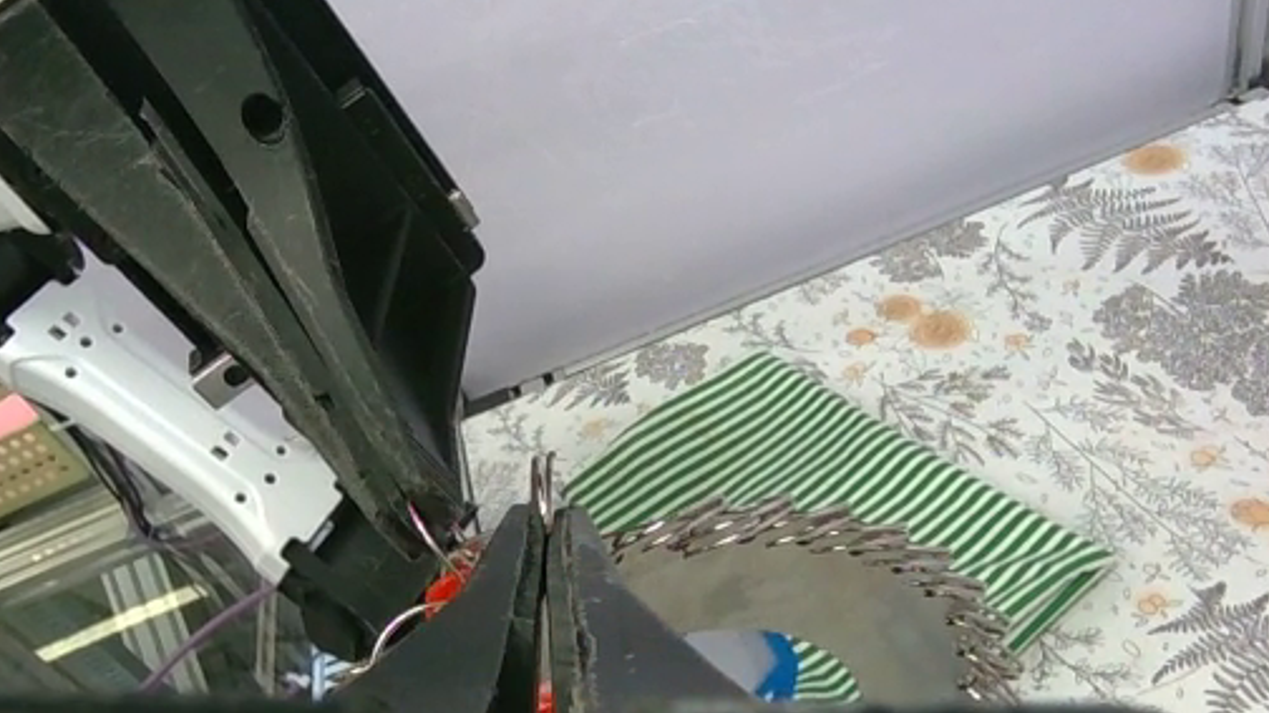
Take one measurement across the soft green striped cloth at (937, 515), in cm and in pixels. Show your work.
Real span ~ 29.5 cm
Edges: (633, 427), (1106, 565)
Span in pixels = sqrt((1106 - 633)**2 + (565 - 427)**2) = 493 px
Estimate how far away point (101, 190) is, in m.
0.180
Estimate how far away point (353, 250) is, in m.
0.209
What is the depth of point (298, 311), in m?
0.180
